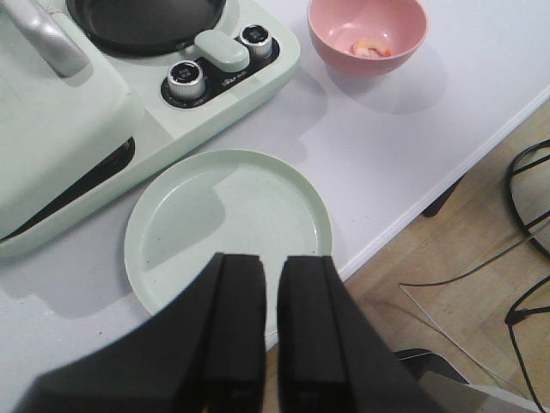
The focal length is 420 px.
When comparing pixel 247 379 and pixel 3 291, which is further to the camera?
pixel 3 291

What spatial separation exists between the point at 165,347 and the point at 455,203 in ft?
4.594

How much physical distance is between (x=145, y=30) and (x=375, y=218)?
306mm

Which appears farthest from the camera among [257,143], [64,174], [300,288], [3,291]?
[257,143]

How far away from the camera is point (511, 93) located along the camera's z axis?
50.2cm

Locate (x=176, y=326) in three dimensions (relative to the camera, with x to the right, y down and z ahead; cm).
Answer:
(-1.8, 2.6, 7.9)

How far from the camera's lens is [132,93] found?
12.62 inches

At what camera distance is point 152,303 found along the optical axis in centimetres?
35.2

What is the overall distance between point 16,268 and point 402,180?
0.374 meters

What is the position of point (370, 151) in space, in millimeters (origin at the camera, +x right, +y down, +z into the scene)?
(102, -39, 454)

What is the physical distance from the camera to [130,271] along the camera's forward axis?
1.169ft

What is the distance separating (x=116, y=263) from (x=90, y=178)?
3.19 inches

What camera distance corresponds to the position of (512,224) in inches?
51.79

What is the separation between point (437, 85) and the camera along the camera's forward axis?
0.504 metres

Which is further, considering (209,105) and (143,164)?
(209,105)

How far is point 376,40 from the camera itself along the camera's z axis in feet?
1.694

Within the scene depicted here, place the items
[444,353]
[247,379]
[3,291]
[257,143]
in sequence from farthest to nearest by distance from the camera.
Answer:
1. [444,353]
2. [257,143]
3. [3,291]
4. [247,379]

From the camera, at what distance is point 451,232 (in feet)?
4.238

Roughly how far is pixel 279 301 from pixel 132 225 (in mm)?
305

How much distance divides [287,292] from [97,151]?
26.4cm

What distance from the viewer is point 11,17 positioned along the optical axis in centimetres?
30.0

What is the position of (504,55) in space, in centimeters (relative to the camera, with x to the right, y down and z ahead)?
(28.6, -16.5, 53.2)
